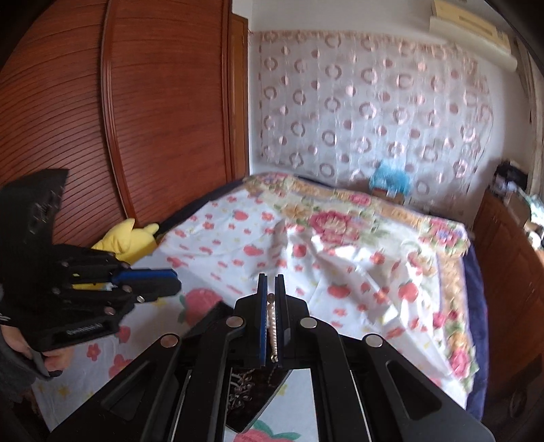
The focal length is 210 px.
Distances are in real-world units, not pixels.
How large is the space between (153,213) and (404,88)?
6.484ft

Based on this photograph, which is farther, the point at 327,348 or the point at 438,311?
the point at 438,311

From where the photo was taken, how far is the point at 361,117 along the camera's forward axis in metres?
1.49

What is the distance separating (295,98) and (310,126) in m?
0.32

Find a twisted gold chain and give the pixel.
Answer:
[272,326]

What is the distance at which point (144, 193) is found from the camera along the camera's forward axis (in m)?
0.81

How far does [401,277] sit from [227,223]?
72.5 cm

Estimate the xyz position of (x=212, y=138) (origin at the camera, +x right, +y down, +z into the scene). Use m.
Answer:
(-0.330, -0.511, 1.074)

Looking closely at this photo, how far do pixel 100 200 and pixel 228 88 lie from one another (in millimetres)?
908

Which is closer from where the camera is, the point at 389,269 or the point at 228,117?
the point at 389,269

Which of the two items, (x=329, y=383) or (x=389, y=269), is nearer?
(x=329, y=383)

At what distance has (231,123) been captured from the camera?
44.77 inches

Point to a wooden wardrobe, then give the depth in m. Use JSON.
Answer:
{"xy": [153, 118], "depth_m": 0.714}

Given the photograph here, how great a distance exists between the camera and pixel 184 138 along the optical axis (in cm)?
91.2

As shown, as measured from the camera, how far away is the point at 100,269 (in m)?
0.13

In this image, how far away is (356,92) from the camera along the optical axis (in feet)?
4.55

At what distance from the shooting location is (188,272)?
0.38 metres

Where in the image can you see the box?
[217,316]

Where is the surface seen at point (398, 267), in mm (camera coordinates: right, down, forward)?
(454, 136, 636)

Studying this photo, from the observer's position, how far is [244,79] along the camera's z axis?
1.72 m
